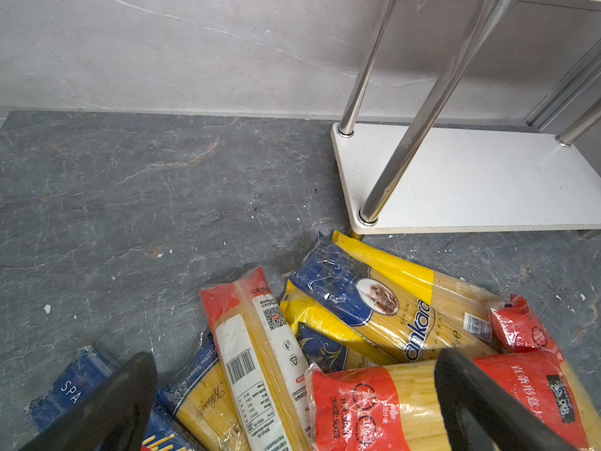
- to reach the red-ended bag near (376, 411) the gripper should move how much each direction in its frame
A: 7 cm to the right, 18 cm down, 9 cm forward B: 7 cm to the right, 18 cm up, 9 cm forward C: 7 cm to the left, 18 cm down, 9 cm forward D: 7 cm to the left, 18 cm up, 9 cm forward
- A
